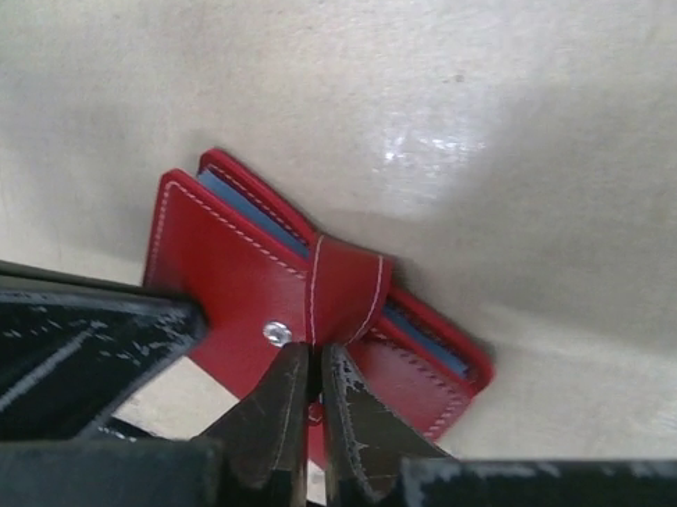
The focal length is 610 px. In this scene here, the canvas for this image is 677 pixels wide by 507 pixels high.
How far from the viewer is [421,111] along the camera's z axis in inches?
5.58

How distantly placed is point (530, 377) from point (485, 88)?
0.254ft

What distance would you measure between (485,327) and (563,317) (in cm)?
2.1

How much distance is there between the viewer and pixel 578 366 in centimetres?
15.3

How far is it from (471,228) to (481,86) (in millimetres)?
35

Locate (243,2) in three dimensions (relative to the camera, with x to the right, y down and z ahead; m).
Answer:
(-0.024, -0.063, 0.151)

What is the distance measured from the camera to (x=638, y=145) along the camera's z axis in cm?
12.2

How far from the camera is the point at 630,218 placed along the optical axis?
130 millimetres

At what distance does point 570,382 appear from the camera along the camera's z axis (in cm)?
15.6

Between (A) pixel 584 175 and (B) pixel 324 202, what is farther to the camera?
(B) pixel 324 202

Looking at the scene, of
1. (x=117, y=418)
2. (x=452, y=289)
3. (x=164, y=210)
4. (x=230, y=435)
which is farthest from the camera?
(x=117, y=418)

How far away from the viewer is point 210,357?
19.7 centimetres

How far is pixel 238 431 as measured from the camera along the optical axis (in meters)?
0.09

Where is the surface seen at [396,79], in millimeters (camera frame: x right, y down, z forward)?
(14, -41, 141)

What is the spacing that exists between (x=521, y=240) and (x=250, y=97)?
8.1cm

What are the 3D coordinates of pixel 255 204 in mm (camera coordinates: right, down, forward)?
(-24, -14, 174)

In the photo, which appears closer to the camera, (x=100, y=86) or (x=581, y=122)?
(x=581, y=122)

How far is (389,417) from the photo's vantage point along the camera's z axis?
0.308ft

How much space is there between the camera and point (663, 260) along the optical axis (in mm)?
130

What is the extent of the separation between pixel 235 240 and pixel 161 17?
2.57 inches

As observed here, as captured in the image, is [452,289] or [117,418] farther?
[117,418]

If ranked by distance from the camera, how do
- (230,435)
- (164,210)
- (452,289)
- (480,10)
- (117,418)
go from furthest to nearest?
1. (117,418)
2. (164,210)
3. (452,289)
4. (480,10)
5. (230,435)

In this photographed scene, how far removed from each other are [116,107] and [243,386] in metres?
0.10
